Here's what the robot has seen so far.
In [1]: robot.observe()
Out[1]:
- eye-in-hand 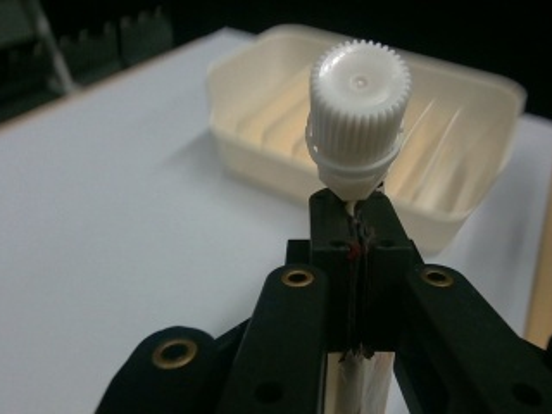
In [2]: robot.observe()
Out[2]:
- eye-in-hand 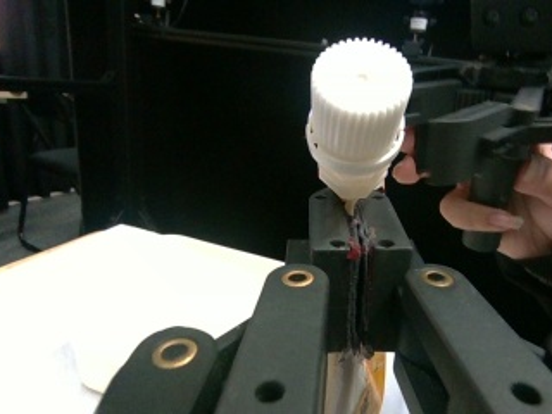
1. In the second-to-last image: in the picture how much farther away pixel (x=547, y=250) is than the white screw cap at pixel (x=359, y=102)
The range offset of pixel (x=547, y=250) beyond the white screw cap at pixel (x=359, y=102) is 0.222 m.
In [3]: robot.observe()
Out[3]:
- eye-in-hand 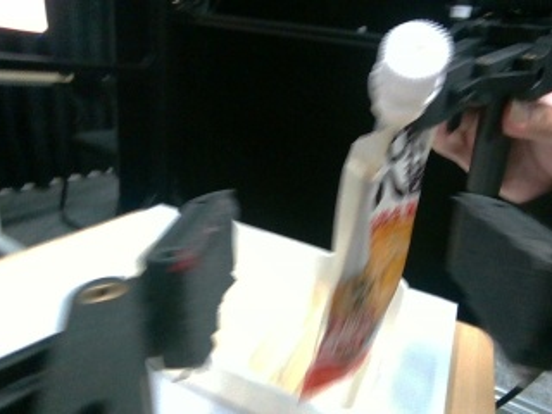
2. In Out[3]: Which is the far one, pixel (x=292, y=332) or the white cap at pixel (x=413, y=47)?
Between pixel (x=292, y=332) and the white cap at pixel (x=413, y=47), the more distant from the lens is pixel (x=292, y=332).
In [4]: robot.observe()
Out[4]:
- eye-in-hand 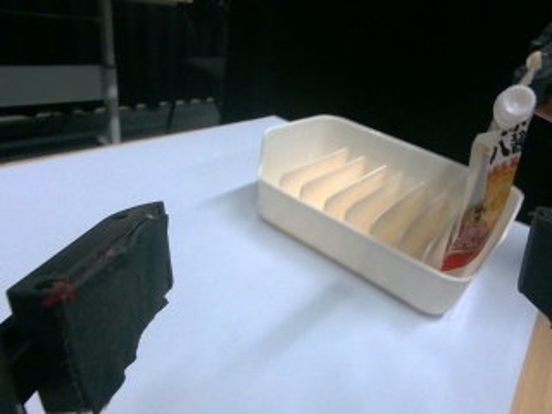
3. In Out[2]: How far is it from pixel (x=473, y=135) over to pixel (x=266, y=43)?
Straight-line distance, pixel (x=473, y=135) to pixel (x=266, y=43): 0.956 m.
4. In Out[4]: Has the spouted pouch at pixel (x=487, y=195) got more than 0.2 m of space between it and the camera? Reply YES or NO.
YES
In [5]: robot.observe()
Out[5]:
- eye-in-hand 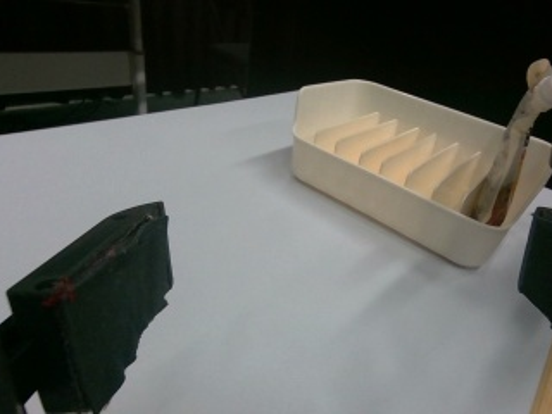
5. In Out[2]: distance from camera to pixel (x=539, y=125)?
The depth of pixel (x=539, y=125) is 0.139 m.
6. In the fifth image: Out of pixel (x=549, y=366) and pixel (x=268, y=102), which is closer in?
Weighing pixel (x=549, y=366) against pixel (x=268, y=102) for camera distance, the nearer is pixel (x=549, y=366).
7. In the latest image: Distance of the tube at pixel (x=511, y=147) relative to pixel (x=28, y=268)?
The real-world distance between pixel (x=28, y=268) and the tube at pixel (x=511, y=147) is approximately 0.352 m.
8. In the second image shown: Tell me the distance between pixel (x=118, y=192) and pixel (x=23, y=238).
Pixel (x=118, y=192) and pixel (x=23, y=238) sit about 0.817 m from each other.
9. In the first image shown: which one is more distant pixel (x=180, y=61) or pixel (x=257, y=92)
Measured from the camera, the farther of pixel (x=180, y=61) and pixel (x=257, y=92) is pixel (x=180, y=61).
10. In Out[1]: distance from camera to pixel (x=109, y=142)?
Pixel (x=109, y=142) appears at a camera distance of 0.394 m.
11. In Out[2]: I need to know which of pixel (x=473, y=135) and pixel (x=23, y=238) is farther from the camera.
Between pixel (x=473, y=135) and pixel (x=23, y=238), the one lying at greater depth is pixel (x=23, y=238).
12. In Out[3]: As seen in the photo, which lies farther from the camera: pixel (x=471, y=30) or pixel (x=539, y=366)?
Between pixel (x=471, y=30) and pixel (x=539, y=366), the one lying at greater depth is pixel (x=471, y=30).
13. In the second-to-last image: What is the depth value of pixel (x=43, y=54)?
From the look of it, pixel (x=43, y=54) is 1.889 m from the camera.
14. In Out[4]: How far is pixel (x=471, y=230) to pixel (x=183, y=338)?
The 3D distance between pixel (x=471, y=230) and pixel (x=183, y=338) comes to 0.218 m.
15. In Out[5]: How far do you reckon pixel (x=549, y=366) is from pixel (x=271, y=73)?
The segment joining pixel (x=549, y=366) and pixel (x=271, y=73) has a length of 1.459 m.
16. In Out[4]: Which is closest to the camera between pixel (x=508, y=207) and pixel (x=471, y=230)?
Looking at pixel (x=508, y=207) and pixel (x=471, y=230), the camera sits closer to pixel (x=471, y=230).
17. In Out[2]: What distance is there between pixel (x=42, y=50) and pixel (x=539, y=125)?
A straight line from pixel (x=42, y=50) to pixel (x=539, y=125) would be 2.760 m long.
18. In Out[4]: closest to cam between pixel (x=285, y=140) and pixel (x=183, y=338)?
Weighing pixel (x=285, y=140) against pixel (x=183, y=338) for camera distance, the nearer is pixel (x=183, y=338).
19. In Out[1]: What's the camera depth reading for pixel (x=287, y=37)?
Measured from the camera, pixel (x=287, y=37) is 0.370 m away.
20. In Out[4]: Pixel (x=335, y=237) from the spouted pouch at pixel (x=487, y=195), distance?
The real-world distance between pixel (x=335, y=237) and the spouted pouch at pixel (x=487, y=195) is approximately 0.131 m.
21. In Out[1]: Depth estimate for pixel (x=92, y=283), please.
Seen from the camera, pixel (x=92, y=283) lies at a depth of 0.272 m.
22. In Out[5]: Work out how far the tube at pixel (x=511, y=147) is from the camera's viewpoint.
The camera's distance to the tube at pixel (x=511, y=147) comes out to 0.270 m.
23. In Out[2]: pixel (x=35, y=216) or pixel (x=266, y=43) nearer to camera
For pixel (x=35, y=216) versus pixel (x=266, y=43), closer to the camera is pixel (x=266, y=43).
